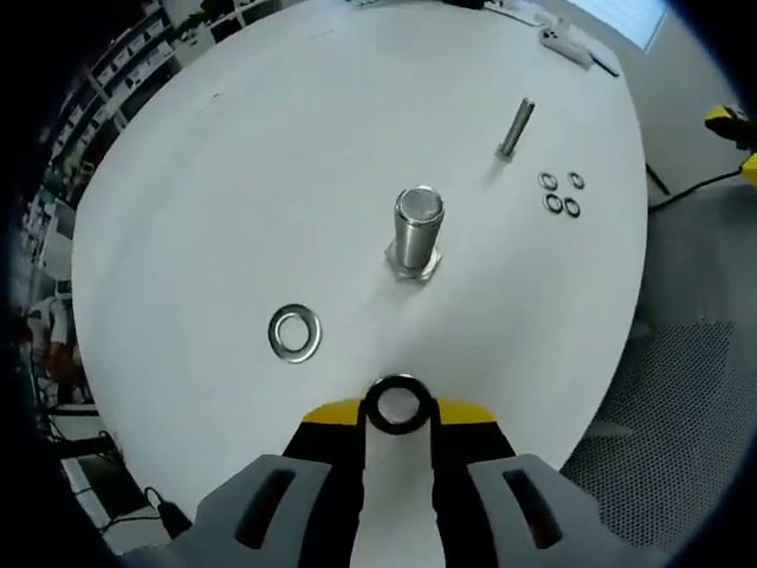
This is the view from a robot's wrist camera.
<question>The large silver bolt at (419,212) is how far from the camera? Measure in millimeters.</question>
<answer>95</answer>
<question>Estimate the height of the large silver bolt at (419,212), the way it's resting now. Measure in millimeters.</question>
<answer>69</answer>
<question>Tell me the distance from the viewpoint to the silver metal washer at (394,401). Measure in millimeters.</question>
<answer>143</answer>
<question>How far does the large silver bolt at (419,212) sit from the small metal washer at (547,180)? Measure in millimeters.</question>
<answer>162</answer>
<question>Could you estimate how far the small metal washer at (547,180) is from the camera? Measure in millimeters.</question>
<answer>176</answer>
